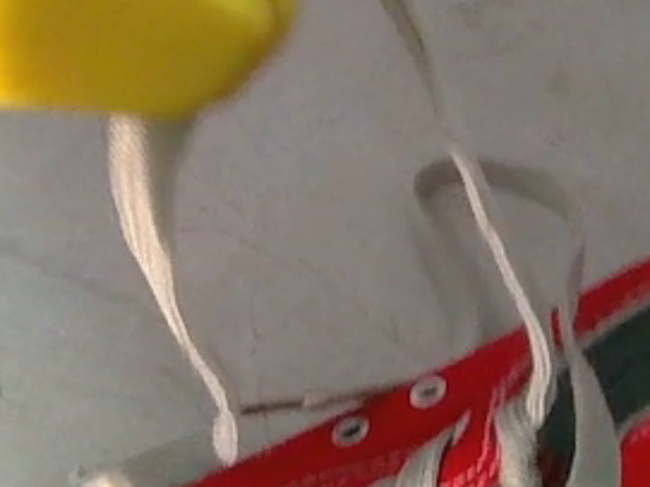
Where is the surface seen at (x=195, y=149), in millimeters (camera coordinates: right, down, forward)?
(-43, -31, 311)

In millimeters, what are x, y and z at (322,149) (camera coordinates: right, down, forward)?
(-1, -30, 304)

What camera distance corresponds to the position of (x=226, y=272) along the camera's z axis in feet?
0.929

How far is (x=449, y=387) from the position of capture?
21.0cm

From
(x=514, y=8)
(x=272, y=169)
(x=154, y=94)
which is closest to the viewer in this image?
(x=154, y=94)

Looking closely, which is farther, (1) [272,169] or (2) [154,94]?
(1) [272,169]

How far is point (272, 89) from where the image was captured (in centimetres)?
32.1

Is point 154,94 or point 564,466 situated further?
point 564,466

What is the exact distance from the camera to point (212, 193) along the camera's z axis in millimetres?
300

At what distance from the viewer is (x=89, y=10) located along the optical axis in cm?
7.2

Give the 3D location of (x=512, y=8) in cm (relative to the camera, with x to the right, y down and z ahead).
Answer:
(6.5, -8.2, 32.7)

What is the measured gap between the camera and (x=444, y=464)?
0.174m

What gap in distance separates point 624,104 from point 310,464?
0.531ft

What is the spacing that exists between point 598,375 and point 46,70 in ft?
0.460

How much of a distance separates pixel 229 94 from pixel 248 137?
22.6 centimetres

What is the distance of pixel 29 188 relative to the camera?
0.311 m

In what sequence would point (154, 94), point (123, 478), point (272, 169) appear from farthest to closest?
1. point (272, 169)
2. point (123, 478)
3. point (154, 94)

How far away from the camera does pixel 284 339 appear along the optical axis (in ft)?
0.880

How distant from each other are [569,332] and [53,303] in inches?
6.49

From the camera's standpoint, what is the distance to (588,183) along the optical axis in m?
0.283

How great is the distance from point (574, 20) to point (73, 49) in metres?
0.272

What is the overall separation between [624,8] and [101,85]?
0.276 metres
